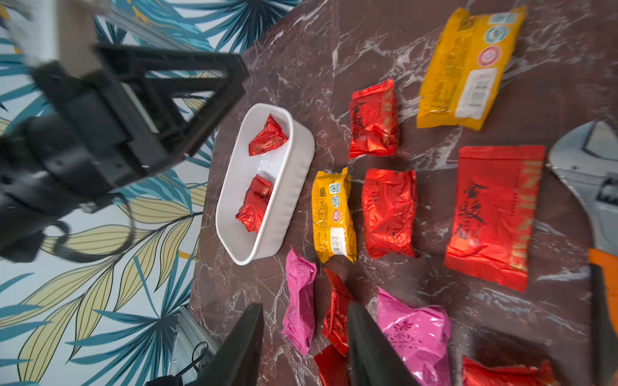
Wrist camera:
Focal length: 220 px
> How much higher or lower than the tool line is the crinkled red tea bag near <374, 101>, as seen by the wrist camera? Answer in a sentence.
The up/down offset of the crinkled red tea bag near <374, 101> from the tool axis, in the gripper frame, is 6.1cm up.
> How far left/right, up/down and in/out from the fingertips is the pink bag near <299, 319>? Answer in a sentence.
Along the gripper's own axes, the pink bag near <299, 319> is offset from the fingertips by 0.7cm left, 17.6cm down and 11.8cm forward.
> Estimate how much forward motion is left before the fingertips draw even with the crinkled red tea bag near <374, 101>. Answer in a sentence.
The forward distance from the fingertips along the approach axis to the crinkled red tea bag near <374, 101> is 21.3cm.
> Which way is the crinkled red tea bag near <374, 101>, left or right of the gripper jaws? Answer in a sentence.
Aligning the TCP with the crinkled red tea bag near <374, 101> requires a shift to the right.
